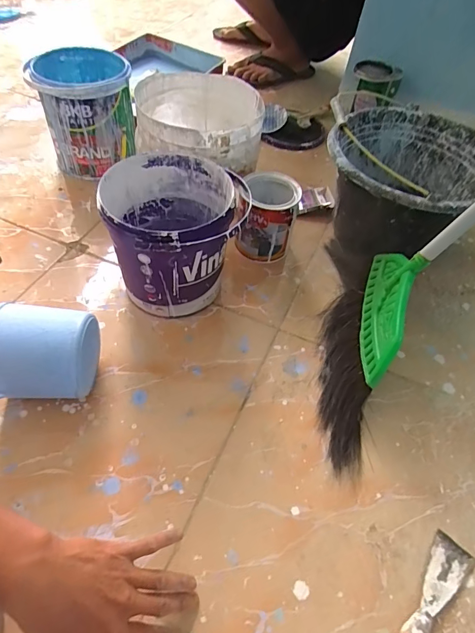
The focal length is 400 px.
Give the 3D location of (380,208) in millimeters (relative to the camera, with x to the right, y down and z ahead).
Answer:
(228, -173, 632)

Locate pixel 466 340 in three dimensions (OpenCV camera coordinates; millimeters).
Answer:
(379, 40, 656)

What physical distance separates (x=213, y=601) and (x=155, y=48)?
1284 millimetres

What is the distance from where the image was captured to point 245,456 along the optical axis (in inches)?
20.33

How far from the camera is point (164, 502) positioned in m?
0.477

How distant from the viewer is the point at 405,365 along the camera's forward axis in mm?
618

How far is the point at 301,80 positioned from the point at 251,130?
26.64 inches

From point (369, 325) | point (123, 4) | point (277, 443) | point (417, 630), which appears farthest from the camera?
point (123, 4)

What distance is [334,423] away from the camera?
0.547 meters

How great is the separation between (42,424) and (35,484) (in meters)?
0.076

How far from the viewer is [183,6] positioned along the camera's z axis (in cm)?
161.2

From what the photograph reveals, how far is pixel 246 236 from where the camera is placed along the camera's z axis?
2.262 ft

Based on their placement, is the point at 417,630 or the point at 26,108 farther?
the point at 26,108

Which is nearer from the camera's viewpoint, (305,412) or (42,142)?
(305,412)

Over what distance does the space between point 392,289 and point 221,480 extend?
35.7cm

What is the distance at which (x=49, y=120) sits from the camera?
792mm

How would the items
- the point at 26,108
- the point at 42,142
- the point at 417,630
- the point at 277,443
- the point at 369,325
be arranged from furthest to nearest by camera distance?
1. the point at 26,108
2. the point at 42,142
3. the point at 369,325
4. the point at 277,443
5. the point at 417,630

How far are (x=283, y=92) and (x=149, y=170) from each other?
781mm

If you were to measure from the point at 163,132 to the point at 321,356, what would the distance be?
443 mm

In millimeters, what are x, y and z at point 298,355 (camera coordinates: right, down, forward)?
(95, 61, 619)

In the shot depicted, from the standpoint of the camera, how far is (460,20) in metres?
0.970

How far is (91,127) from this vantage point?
0.758 meters

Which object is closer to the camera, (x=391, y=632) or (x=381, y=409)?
(x=391, y=632)
